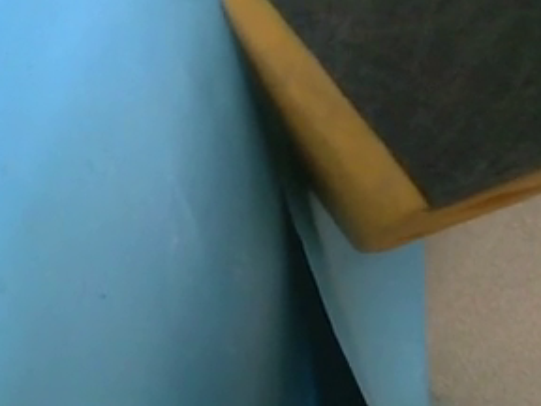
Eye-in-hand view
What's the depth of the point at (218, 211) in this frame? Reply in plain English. The estimated depth of the point at (218, 211) from the camera is 9.0 cm.
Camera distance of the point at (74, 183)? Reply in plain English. The point at (74, 183) is at a depth of 9.4 cm.
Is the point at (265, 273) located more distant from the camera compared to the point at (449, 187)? Yep.
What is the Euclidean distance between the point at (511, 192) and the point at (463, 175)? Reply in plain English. The Euclidean distance from the point at (511, 192) to the point at (463, 175) measures 0.5 cm.
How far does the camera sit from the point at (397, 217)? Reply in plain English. Measured from the camera, the point at (397, 217) is 7.2 cm away.
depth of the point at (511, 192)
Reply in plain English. Along the camera's viewing axis, the point at (511, 192) is 6.6 cm out.
